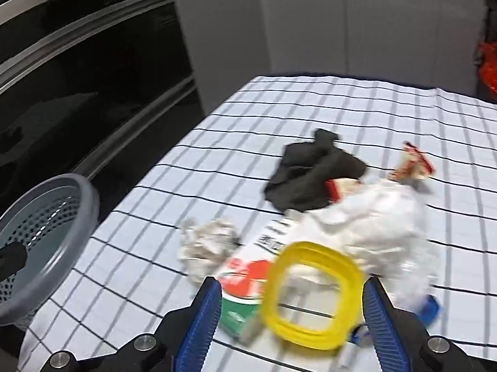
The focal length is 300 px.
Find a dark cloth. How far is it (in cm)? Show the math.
Position in the image: (296, 185)
Edge pixels: (272, 204), (338, 148)
Size in pixels = √((338 − 272)² + (204 − 148)²) = 87 px
Actual size ≈ 8.9 cm
Distance from the camera = focal length × actual size ÷ size in pixels = 300 × 8.9 ÷ 87 = 30.7 cm
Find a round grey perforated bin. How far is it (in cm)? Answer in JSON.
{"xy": [56, 216], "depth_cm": 42.5}
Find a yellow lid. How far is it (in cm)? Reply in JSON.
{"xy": [310, 253], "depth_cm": 22.2}
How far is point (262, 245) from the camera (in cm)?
24.8
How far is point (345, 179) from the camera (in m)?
0.28
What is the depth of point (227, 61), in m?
0.96
